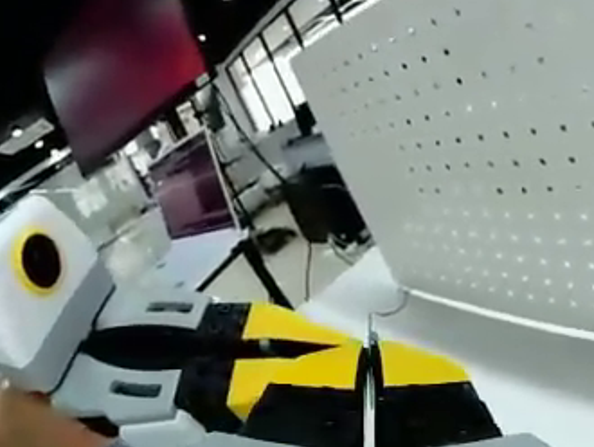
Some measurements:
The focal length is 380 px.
[request] Pick the nearer of the spot at (x=582, y=76) and the spot at (x=434, y=166).
A) the spot at (x=582, y=76) B) the spot at (x=434, y=166)
[reply] A
[request] I need the actual distance from the spot at (x=445, y=247) to the spot at (x=420, y=238), not the on-screen one.
A) 0.04 metres B) 0.07 metres
[reply] A
[request] Length of the straight line joining the spot at (x=582, y=76) and the spot at (x=409, y=182)?
A) 0.13 metres B) 0.23 metres C) 0.43 metres D) 0.79 metres
[reply] B
[request] From the camera's point of view, which is nearer: the spot at (x=409, y=182) or the spot at (x=512, y=386)?
A) the spot at (x=512, y=386) B) the spot at (x=409, y=182)
[reply] A
[request] Give me the range from the camera to the spot at (x=420, y=238).
A) 1.30 metres B) 0.26 metres C) 0.44 metres D) 0.76 metres
[reply] C
